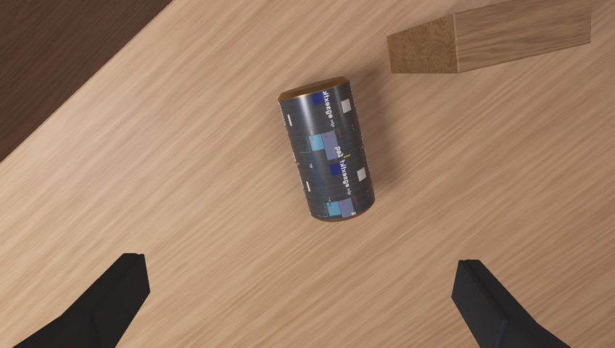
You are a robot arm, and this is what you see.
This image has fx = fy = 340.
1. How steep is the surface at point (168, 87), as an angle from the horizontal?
0°
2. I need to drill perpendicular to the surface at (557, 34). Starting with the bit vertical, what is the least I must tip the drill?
0°
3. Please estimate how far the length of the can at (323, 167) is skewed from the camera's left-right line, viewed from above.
75°
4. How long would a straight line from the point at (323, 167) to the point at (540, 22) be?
176 mm
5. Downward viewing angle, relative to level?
73°
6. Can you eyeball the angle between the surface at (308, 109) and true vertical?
72°
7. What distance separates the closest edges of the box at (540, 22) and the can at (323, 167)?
49 mm
